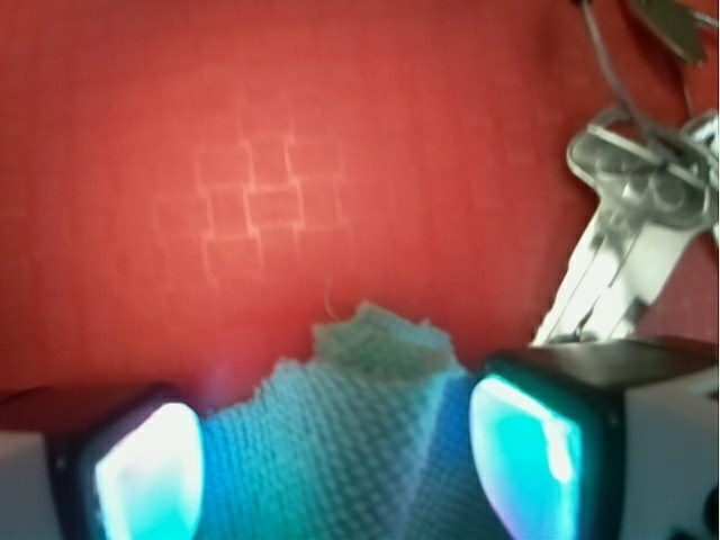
- Now find how far pixel 473,192 is from pixel 322,132. (Unit: centimetres) Leave out the unit.
= 3
- Now find how far pixel 75,215 is from pixel 68,38. (Unit: centimetres) Leave out the unit.
= 4
- Now find how far pixel 551,299 is from pixel 64,37. (Unit: centimetres) Leave out the unit.
= 12
- Report the depth value at pixel 551,299. (Unit: centimetres) Leave out the unit.
= 7
